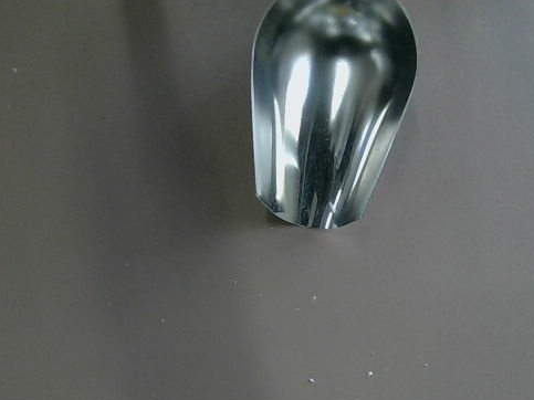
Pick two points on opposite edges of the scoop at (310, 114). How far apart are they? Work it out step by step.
True size ≈ 9.2 cm
Edges: (251, 114), (404, 114)
Apparent size = 404 − 251 = 153 px
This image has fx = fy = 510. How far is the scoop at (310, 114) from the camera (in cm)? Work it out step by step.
Depth = focal length × true size ÷ apparent size = 510 × 9.2 ÷ 153 = 30.7 cm
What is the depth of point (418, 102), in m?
0.337
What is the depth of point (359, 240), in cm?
34.0
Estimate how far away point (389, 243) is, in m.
0.340
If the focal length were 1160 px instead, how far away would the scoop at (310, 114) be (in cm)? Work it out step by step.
Depth = focal length × true size ÷ apparent size = 1160 × 9.2 ÷ 153 = 69.8 cm
